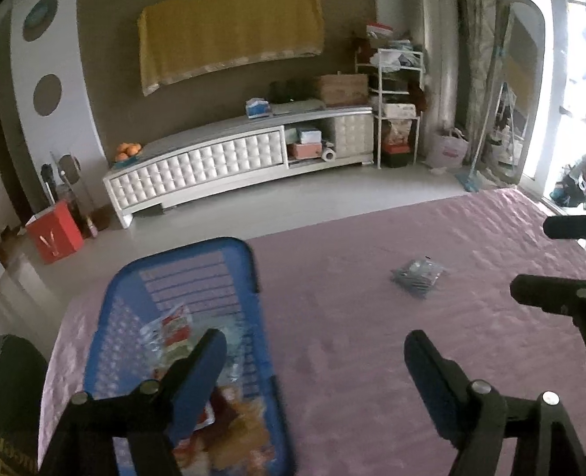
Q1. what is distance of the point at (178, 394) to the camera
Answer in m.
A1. Approximately 0.070 m.

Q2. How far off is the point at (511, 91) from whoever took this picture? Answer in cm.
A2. Approximately 157.7 cm.

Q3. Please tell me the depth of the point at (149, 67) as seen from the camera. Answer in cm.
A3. Approximately 122.4 cm.

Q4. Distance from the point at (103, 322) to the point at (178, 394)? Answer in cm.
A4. Approximately 22.2 cm.

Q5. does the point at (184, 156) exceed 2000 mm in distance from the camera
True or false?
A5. False.

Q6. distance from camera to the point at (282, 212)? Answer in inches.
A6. Approximately 55.0 in.

